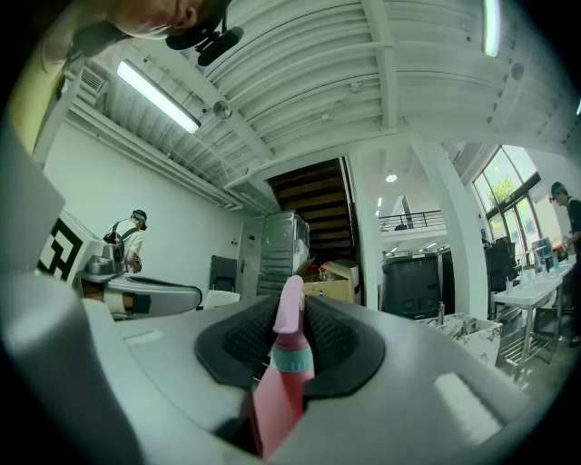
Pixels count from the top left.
Query: So how far away from us is the surface at (x=338, y=137) in this picture? (Unit: m) Tell me briefly.
Result: Close to 1.45 m.
Query: Distance of the surface at (x=413, y=175) from the lens? (Unit: m) Tell me briefly.
Result: Somewhere near 4.34 m.
Query: Estimate, in the real 3D scene, the distance from the surface at (x=277, y=188) to the surface at (x=364, y=206). (Unit: m) Tell me briefly.
Result: About 1.62 m, straight-line.
